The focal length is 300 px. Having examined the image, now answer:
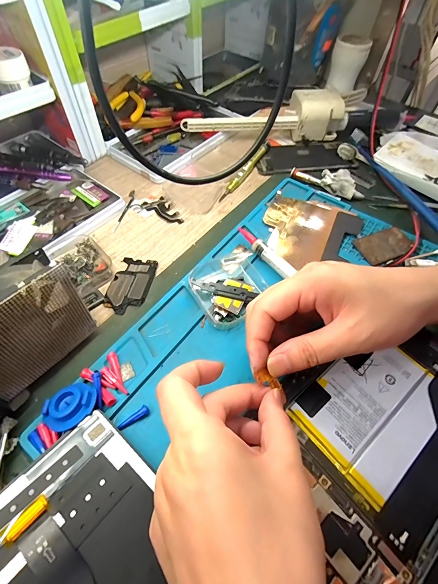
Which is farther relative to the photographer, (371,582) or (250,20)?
(250,20)

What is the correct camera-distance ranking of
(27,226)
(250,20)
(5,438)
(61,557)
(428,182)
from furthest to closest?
(250,20), (428,182), (27,226), (5,438), (61,557)

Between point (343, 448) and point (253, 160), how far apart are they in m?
0.340

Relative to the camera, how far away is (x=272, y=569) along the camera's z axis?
0.366 ft

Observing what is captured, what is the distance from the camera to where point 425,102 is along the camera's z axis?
180.9 cm

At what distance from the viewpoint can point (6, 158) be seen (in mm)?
372

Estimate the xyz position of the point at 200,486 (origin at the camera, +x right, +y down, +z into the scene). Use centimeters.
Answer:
(-0.8, 8.3, 12.8)

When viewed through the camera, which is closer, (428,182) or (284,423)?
(284,423)

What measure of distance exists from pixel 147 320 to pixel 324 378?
15.4 centimetres

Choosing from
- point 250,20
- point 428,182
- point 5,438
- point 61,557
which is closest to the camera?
point 61,557

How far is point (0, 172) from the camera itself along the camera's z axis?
337mm

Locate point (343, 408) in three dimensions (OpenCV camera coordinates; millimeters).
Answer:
(92, 86, 220)

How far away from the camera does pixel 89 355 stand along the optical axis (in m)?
0.248

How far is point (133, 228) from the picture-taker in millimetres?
337

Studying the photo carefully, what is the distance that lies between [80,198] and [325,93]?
1.151ft

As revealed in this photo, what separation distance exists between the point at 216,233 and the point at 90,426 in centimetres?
22.1

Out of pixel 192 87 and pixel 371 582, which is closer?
pixel 371 582

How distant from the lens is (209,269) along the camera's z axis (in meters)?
0.293

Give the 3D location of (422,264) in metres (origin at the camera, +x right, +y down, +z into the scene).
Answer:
(0.200, -0.027, 0.293)

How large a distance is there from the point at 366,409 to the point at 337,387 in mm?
24

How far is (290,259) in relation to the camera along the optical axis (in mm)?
308

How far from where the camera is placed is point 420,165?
0.403m

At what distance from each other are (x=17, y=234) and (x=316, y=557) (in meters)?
0.358
